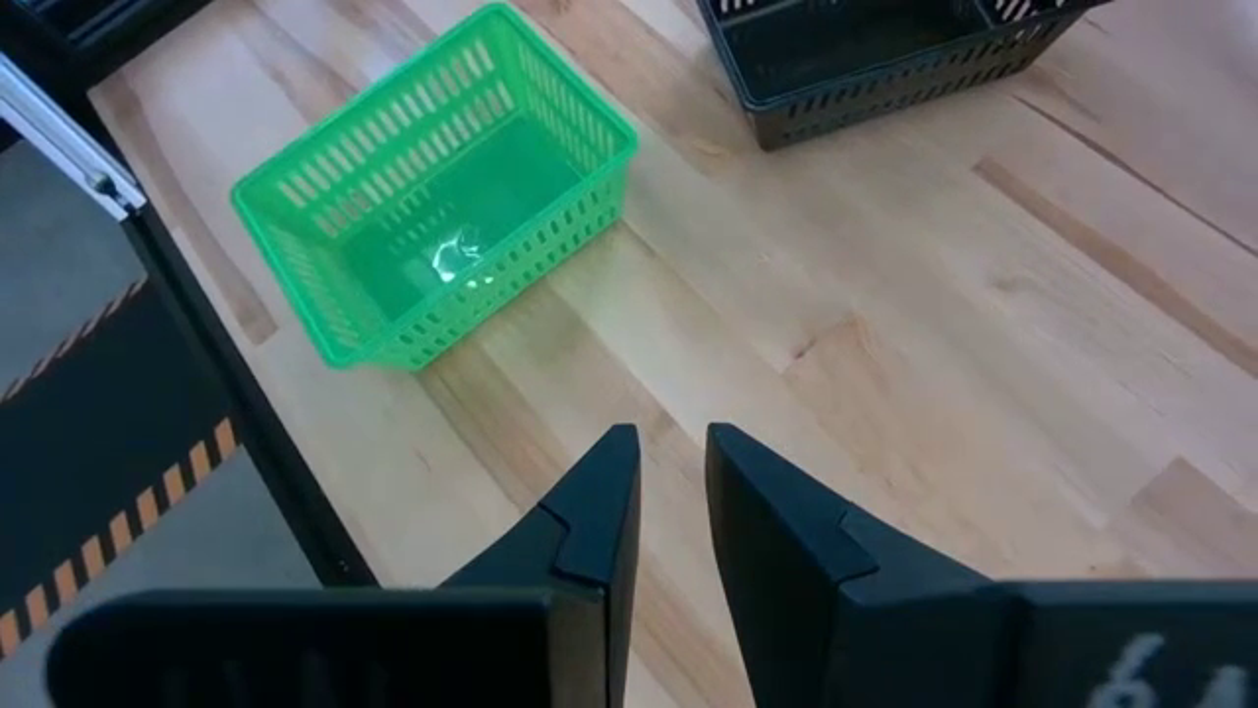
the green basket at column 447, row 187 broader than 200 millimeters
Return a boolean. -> False
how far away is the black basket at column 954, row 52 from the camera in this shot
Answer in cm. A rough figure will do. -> 26 centimeters.
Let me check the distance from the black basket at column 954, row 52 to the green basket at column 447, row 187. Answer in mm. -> About 243 millimeters.
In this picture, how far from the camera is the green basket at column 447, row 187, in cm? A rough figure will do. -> 33 centimeters.
